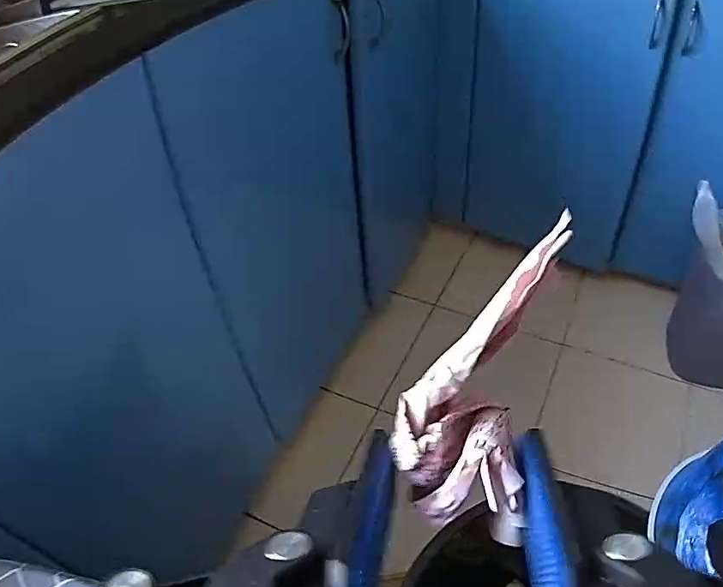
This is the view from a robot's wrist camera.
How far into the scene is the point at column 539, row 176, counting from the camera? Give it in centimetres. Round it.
109 cm
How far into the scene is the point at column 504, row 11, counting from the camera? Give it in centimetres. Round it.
87 cm
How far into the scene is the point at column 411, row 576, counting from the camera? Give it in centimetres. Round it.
29 cm
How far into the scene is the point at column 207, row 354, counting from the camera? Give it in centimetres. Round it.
64 cm
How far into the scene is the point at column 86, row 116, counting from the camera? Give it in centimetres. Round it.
39 cm
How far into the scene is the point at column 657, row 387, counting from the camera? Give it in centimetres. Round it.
95 cm
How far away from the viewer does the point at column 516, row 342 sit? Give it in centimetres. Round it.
107 cm
